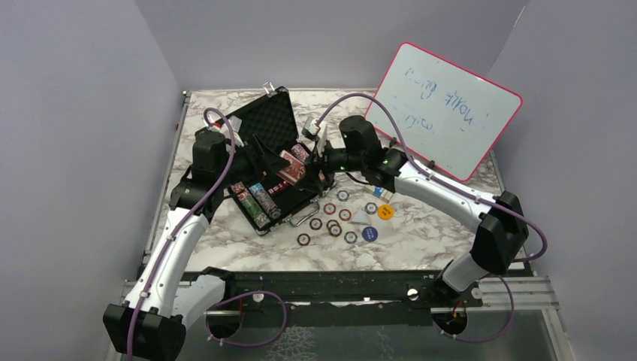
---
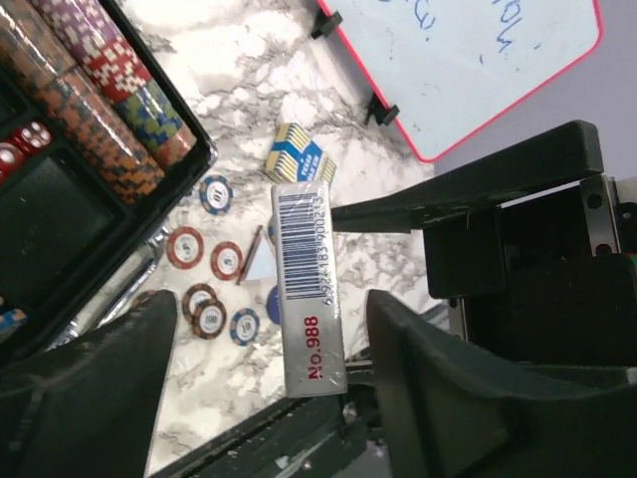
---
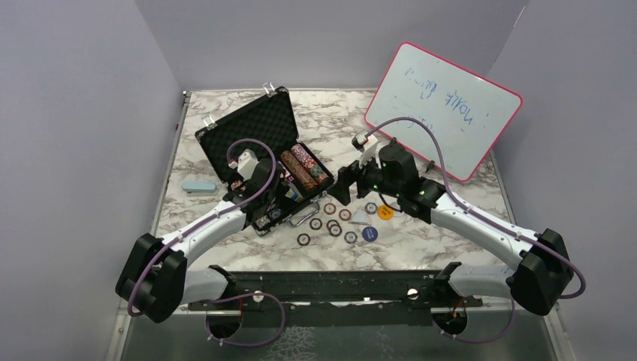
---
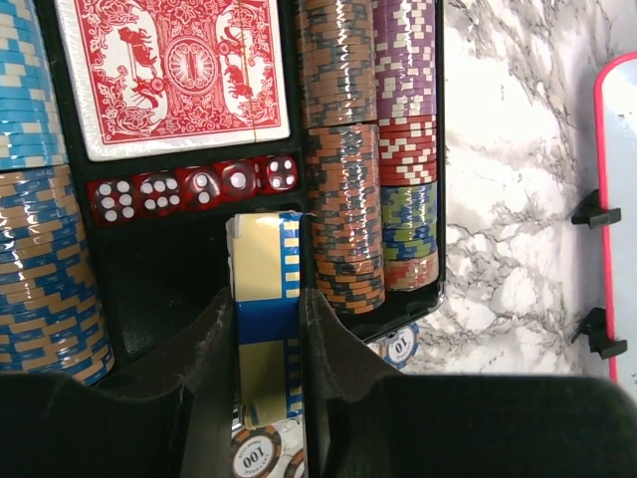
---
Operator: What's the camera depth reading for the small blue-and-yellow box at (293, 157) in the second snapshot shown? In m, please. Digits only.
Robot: 0.484
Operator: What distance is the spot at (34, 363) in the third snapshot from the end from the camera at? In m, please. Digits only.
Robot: 0.081
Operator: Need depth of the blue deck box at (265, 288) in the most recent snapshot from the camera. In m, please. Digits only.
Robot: 0.128
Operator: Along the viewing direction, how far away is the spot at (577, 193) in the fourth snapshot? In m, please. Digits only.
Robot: 0.461
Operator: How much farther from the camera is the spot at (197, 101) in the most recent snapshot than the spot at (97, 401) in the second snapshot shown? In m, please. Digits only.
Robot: 0.092
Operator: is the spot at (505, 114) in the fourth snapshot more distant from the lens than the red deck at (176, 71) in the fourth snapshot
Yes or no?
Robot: yes
